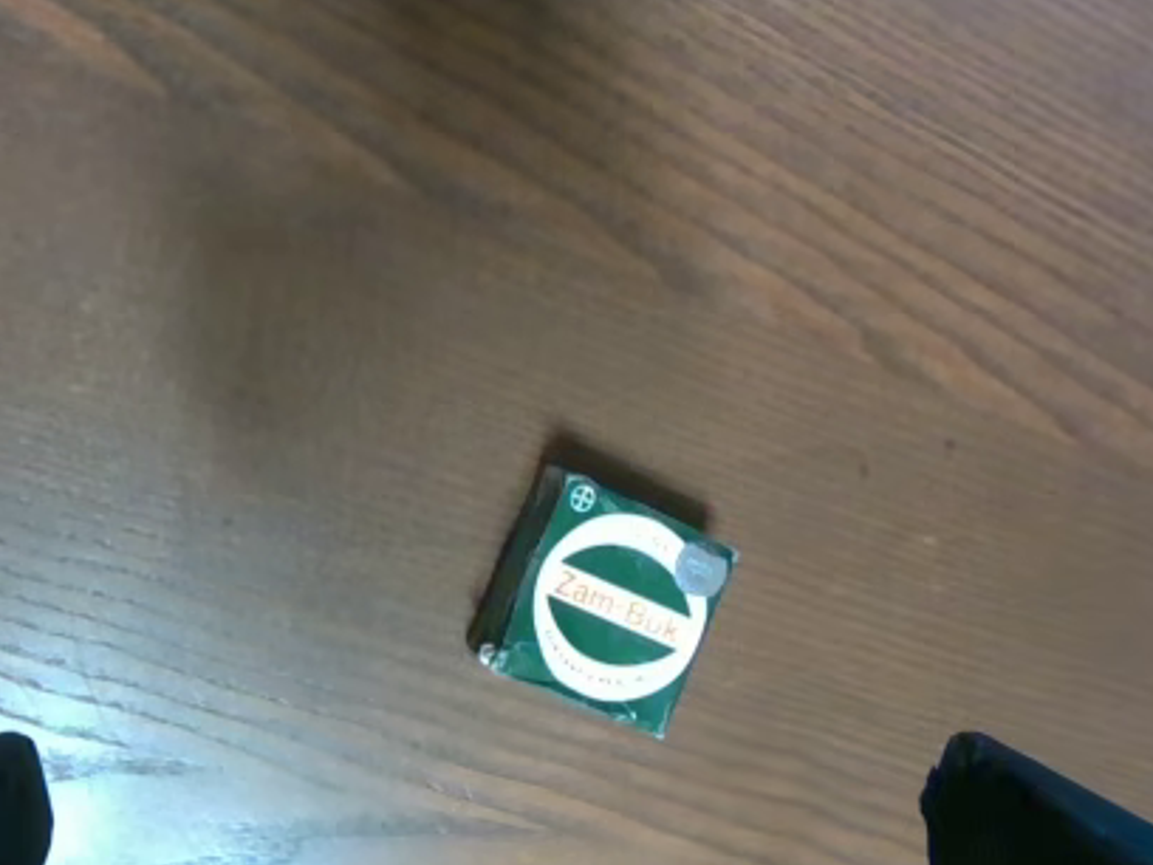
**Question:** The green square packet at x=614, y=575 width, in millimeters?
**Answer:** 65

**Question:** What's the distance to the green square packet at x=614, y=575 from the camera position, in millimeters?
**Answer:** 270

